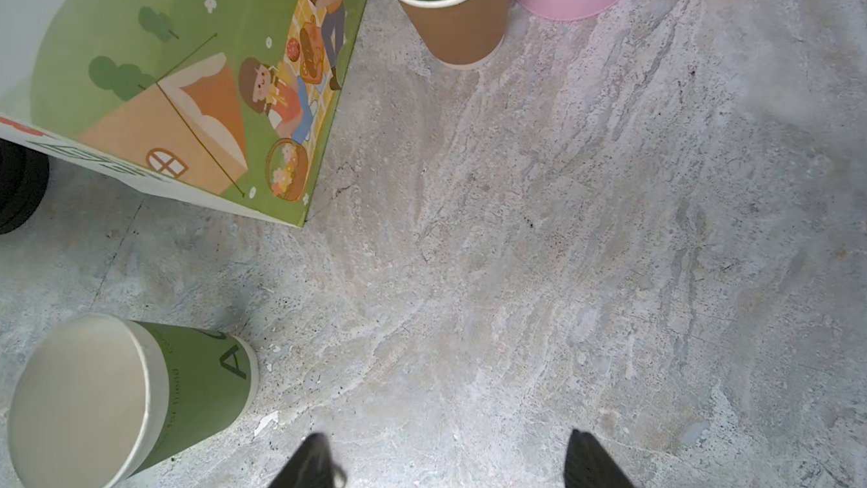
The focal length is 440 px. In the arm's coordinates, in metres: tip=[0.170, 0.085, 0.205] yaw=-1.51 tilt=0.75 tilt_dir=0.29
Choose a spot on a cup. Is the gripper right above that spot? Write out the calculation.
Cup: pixel (125, 390)
Spot straight below the gripper: (506, 371)
Error right in the image: about -0.184 m
Error up in the image: about -0.002 m
Image right, in the arm's axes = (cos(yaw), sin(yaw)) = (cos(-1.51), sin(-1.51)) = (0.061, -0.998)
Image up, in the arm's axes = (-sin(yaw), cos(yaw)) = (0.998, 0.061)
Move = error right * image right + error up * image up = -0.184 * (0.061, -0.998) + (-0.002) * (0.998, 0.061) = (-0.013, 0.184) m
Target = tip + move = (0.170, 0.085) + (-0.013, 0.184) = (0.157, 0.269) m
Length of the move = sqrt((-0.013)^2 + 0.184^2) = 0.184 m
Lined up (within 0.02 m)? 0.184 >= 0.02, so no
